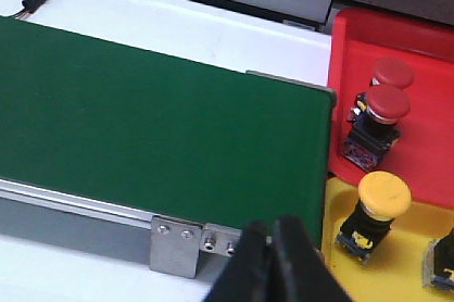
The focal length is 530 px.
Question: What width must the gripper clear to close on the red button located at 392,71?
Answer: Approx. 35 millimeters

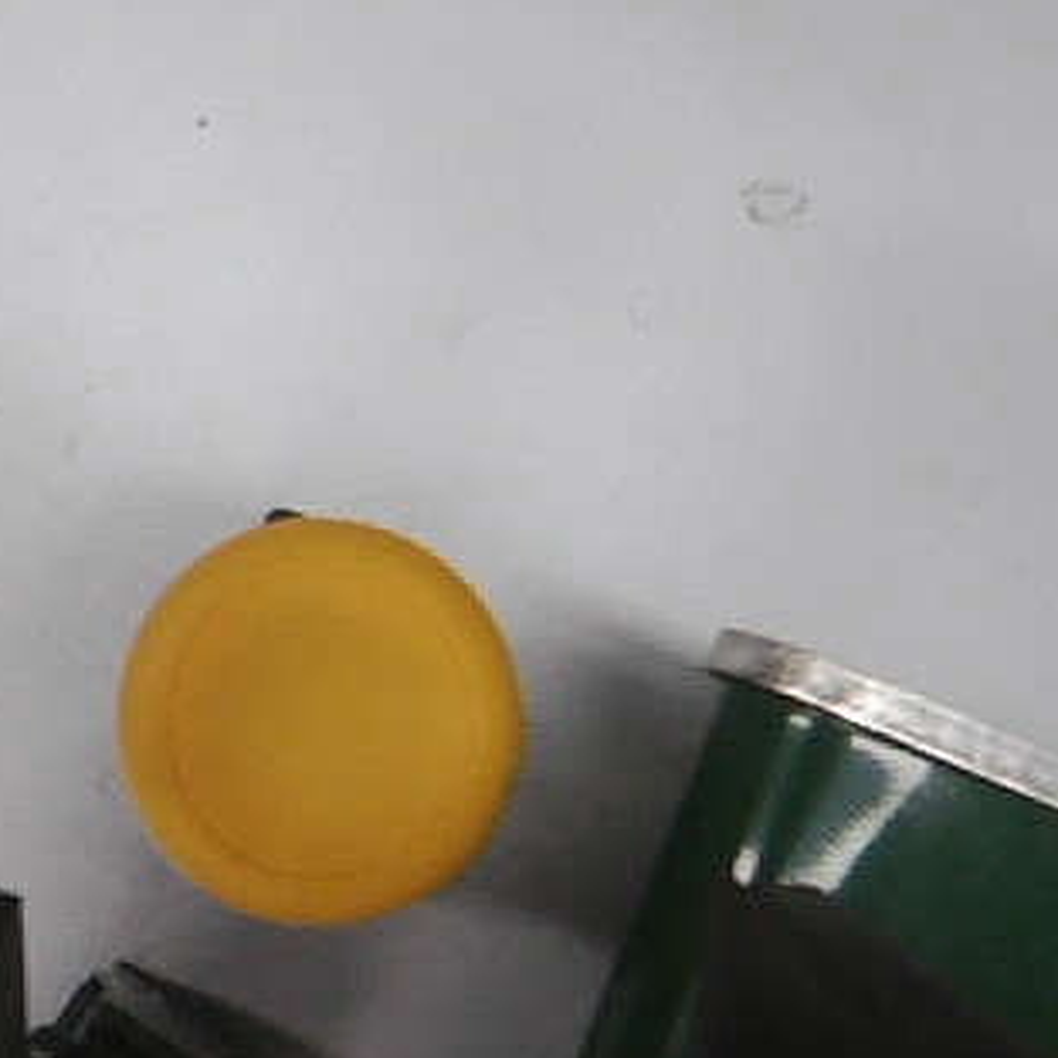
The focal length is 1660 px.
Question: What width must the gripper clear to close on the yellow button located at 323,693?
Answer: Approx. 38 millimeters

